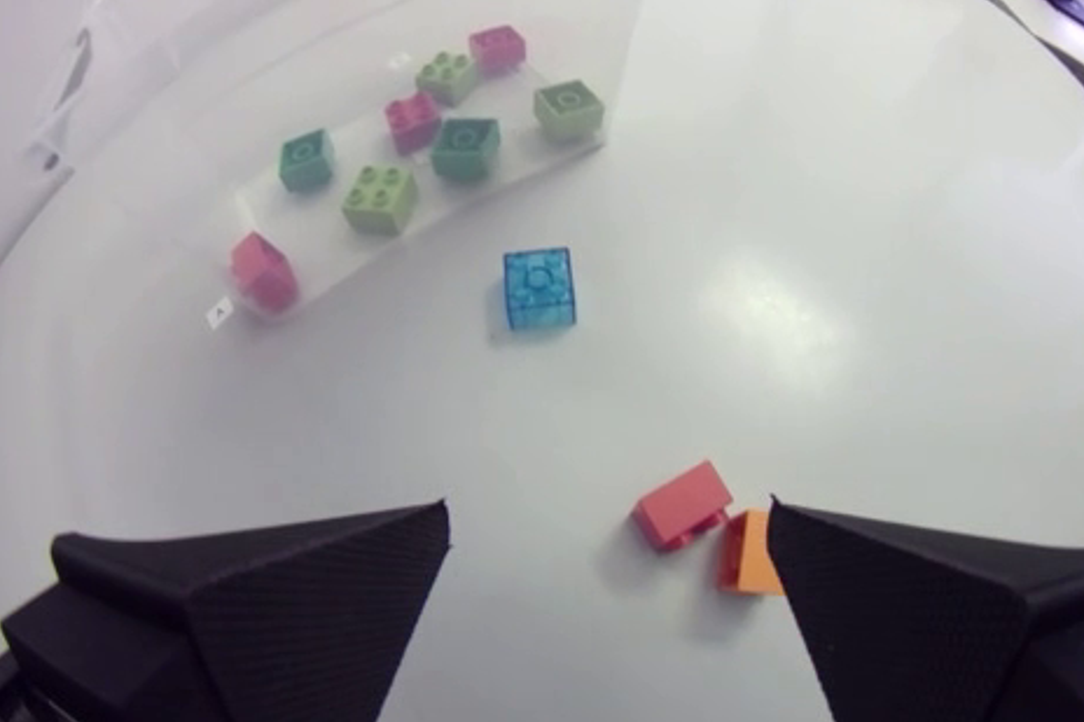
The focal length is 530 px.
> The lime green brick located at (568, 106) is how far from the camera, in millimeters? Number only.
247
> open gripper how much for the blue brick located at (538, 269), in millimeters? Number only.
31
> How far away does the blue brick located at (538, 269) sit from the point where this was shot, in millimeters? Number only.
241
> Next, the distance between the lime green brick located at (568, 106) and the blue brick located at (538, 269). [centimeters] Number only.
9.1
